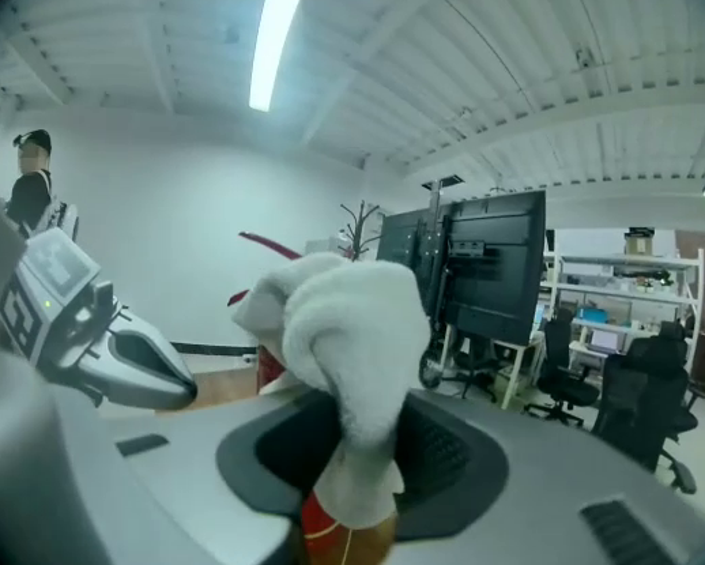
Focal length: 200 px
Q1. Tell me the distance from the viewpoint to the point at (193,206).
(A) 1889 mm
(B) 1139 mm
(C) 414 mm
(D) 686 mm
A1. (A) 1889 mm

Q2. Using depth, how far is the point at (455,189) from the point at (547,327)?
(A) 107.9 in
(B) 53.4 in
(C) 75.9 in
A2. (A) 107.9 in

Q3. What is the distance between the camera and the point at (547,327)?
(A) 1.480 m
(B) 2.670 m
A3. (A) 1.480 m

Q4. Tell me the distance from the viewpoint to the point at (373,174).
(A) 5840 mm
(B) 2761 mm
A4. (B) 2761 mm

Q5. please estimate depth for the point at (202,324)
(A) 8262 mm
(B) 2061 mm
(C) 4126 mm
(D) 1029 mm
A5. (B) 2061 mm

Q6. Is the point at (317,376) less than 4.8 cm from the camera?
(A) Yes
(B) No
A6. (B) No

